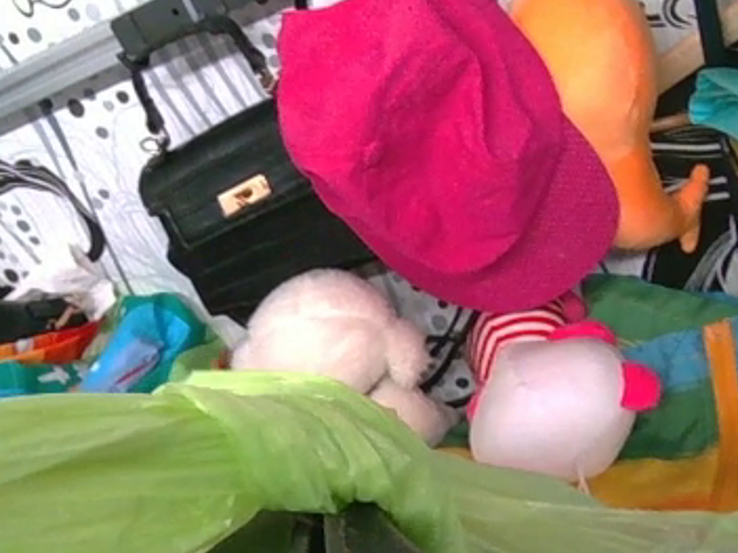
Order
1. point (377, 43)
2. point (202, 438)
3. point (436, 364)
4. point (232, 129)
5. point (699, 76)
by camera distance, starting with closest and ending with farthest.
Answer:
1. point (202, 438)
2. point (377, 43)
3. point (699, 76)
4. point (232, 129)
5. point (436, 364)

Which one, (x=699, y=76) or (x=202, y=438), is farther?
(x=699, y=76)

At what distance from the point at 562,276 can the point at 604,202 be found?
60 millimetres

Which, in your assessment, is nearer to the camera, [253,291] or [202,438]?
[202,438]

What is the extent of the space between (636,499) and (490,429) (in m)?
0.107

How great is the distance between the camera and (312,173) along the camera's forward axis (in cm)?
50.5

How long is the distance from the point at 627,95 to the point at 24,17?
0.461m

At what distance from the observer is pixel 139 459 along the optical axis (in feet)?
0.402

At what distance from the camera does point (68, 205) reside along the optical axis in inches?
29.31

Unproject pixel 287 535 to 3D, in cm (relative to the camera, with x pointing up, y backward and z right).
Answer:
(-3.3, -10.1, -1.0)

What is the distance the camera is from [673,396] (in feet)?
1.908

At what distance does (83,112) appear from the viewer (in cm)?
69.2

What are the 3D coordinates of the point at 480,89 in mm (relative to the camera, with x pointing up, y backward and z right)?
(106, -488, 63)

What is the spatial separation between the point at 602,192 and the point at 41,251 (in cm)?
52.0

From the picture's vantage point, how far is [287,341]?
0.600m

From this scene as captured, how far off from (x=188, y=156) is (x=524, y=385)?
0.304 metres

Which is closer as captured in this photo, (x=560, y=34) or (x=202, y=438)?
(x=202, y=438)

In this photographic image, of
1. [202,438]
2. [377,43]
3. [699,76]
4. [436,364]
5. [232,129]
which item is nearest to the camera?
[202,438]

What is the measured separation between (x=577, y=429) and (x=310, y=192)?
0.251 meters

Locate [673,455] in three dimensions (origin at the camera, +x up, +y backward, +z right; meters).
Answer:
(-0.124, -0.566, 0.210)

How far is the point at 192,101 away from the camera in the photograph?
2.177 ft

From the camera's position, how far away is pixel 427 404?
668 mm

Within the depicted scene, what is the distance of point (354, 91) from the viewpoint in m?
0.483
